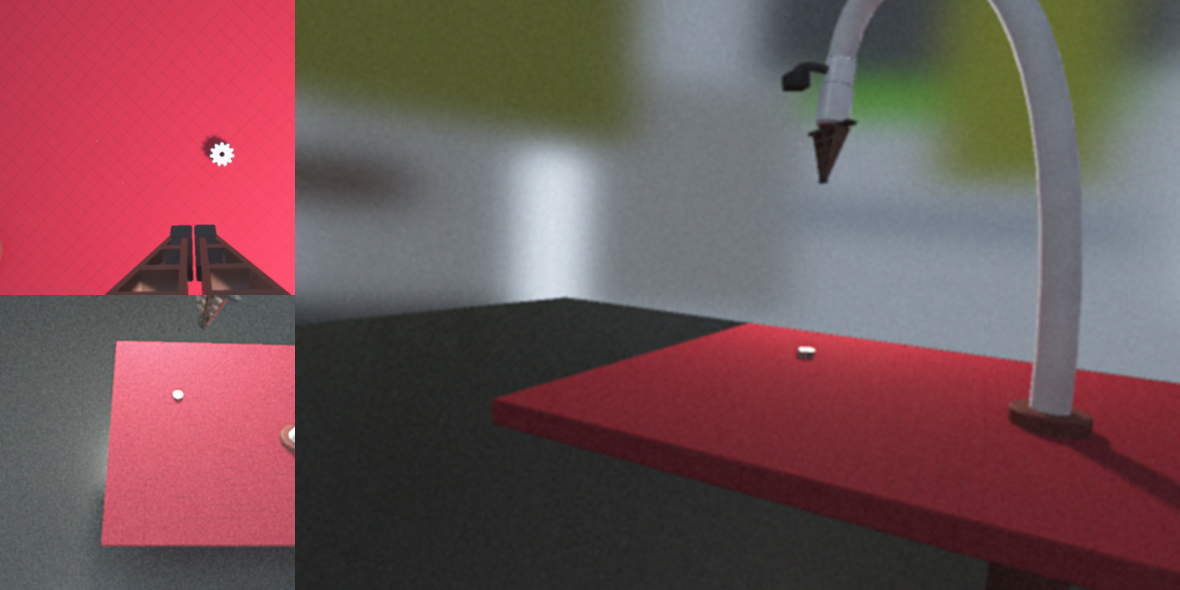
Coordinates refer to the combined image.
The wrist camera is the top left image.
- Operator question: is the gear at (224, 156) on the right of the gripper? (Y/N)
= Y
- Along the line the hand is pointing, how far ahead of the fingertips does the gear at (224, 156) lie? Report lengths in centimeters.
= 28.0
